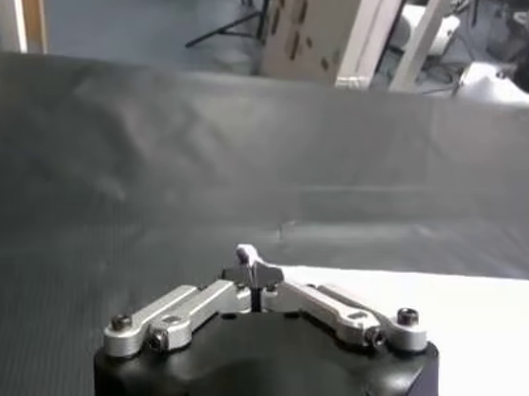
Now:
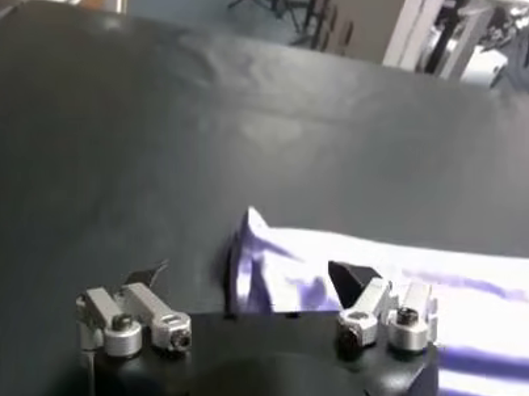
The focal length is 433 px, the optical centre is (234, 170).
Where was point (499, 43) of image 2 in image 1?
[458, 9]
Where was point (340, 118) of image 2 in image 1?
[347, 219]
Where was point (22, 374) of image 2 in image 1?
out of view
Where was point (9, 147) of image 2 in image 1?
out of view
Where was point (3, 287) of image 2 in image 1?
out of view
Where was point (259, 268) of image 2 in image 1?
out of view
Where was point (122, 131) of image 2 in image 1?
out of view
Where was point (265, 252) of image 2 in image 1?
out of view
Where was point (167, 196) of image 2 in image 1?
out of view
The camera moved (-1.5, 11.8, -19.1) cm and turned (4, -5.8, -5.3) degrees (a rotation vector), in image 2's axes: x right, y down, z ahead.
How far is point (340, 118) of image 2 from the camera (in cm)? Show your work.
In image 1: (347, 219)
Lens distortion: small
Corrected for the turn = (347, 219) rotated by (-4, 5.8, 5.3) degrees = (390, 265)
Disparity in y = 265 − 118 = 147 px
Pixels from centre = 265 − 170 = 95 px
Depth = (focal length × move down − pixels from centre × move ahead) / disparity = (433 × 11.8 − 95 × (-19.1)) / 147 = (5109.4 − (-1814.5)) / 147 = 6923.9 / 147 = 47.1 cm
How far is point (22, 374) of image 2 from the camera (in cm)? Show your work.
In image 1: out of view, so can't triangulate
Depth ≈ 20.6 cm
